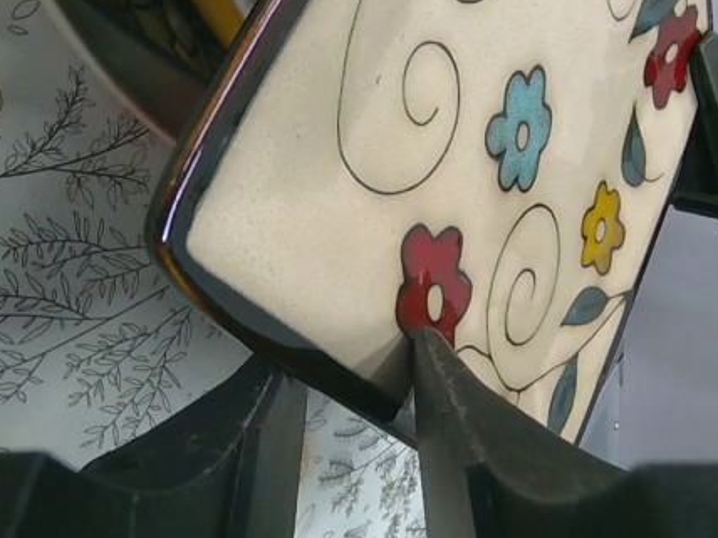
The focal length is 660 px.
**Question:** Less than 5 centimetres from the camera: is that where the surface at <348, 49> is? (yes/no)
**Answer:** No

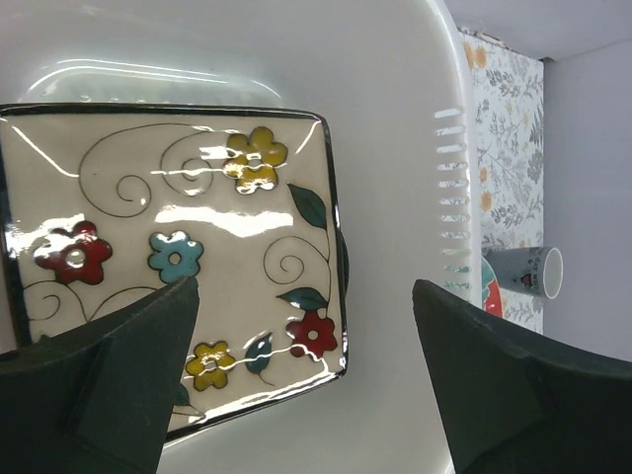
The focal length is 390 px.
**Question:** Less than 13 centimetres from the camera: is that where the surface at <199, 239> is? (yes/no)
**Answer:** No

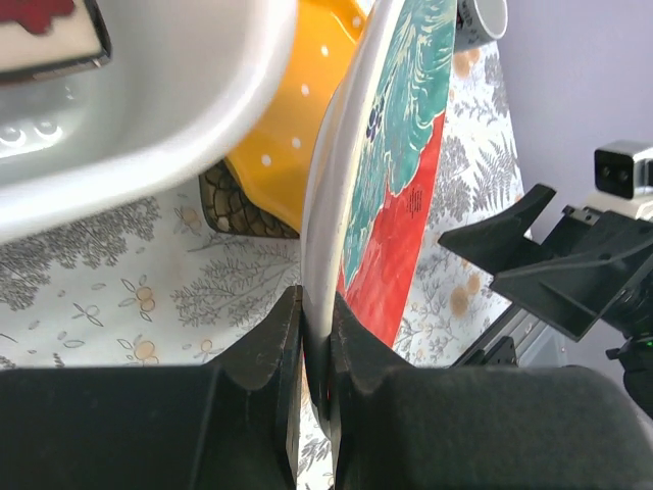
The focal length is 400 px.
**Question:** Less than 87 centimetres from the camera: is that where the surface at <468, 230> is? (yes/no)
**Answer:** Yes

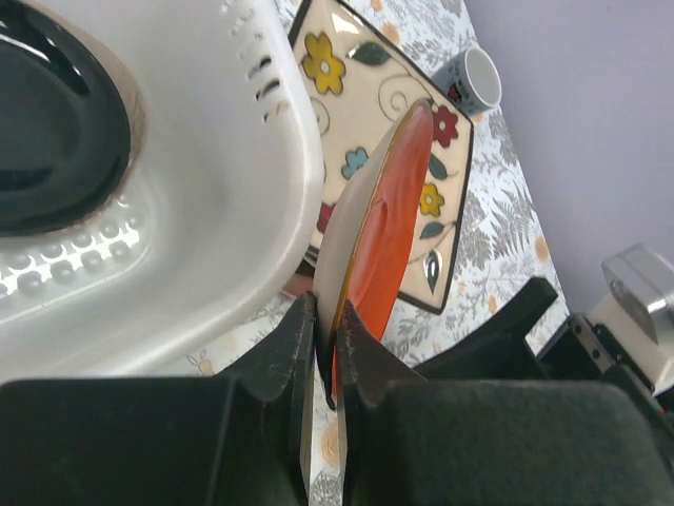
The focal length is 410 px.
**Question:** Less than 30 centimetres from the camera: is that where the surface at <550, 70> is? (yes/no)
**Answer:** No

